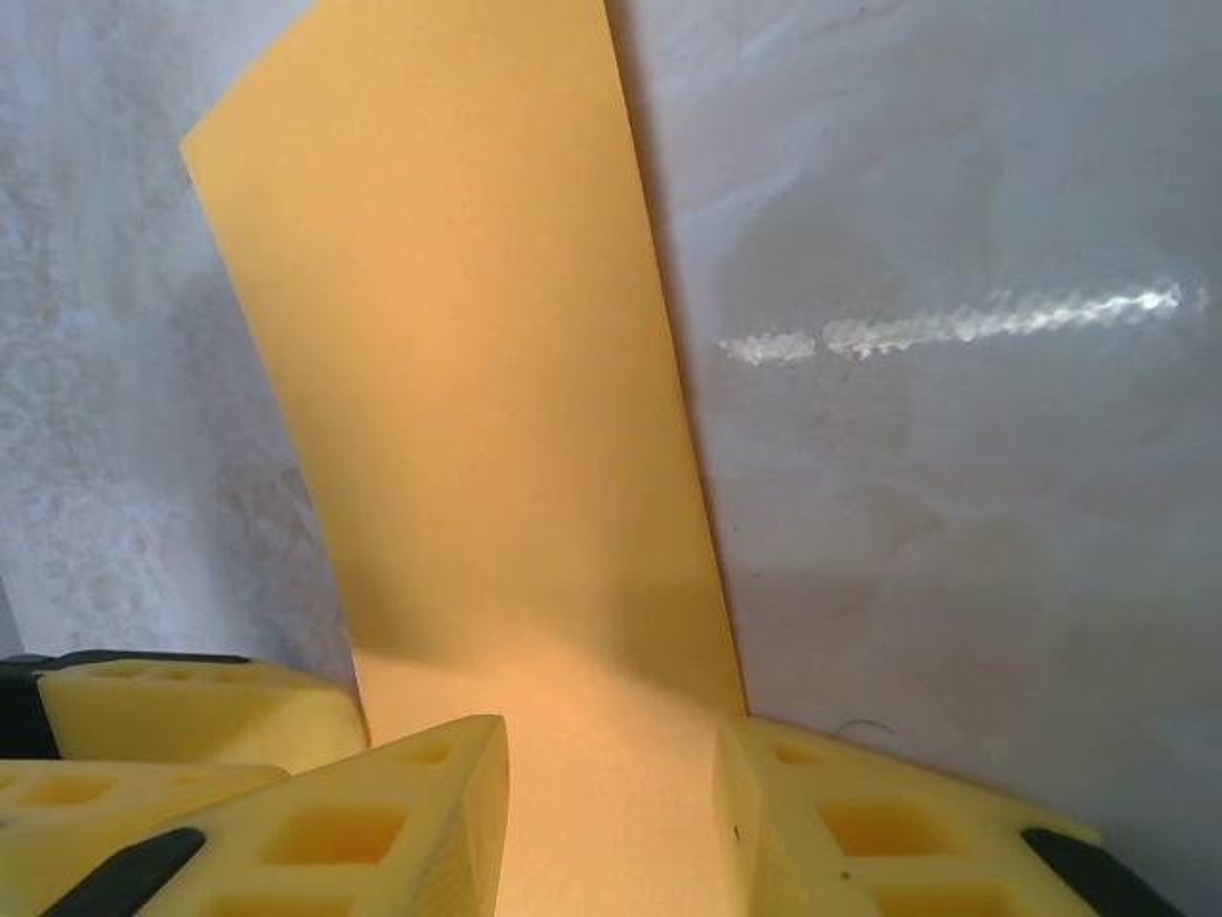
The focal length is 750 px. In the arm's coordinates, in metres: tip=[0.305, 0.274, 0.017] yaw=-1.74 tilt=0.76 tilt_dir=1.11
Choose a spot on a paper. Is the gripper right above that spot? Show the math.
Paper: at (417, 180)
Spot straight below the gripper: (657, 722)
Offset right in the picture ≈ -0.041 m
Offset up in the picture ≈ 0.071 m
Picture right, in the arm's axes = (cos(yaw), sin(yaw)) = (cos(-1.74), sin(-1.74)) = (-0.168, -0.986)
Picture up, in the arm's axes = (-sin(yaw), cos(yaw)) = (0.986, -0.168)
Move = offset right * picture right + offset up * picture up = -0.041 * (-0.168, -0.986) + 0.071 * (0.986, -0.168) = (0.077, 0.028) m
Target = tip + move = (0.305, 0.274) + (0.077, 0.028) = (0.382, 0.302) m
Distance to move = sqrt(0.077^2 + 0.028^2) = 0.082 m
Lined up (within 0.02 m)? 0.082 >= 0.02, so no
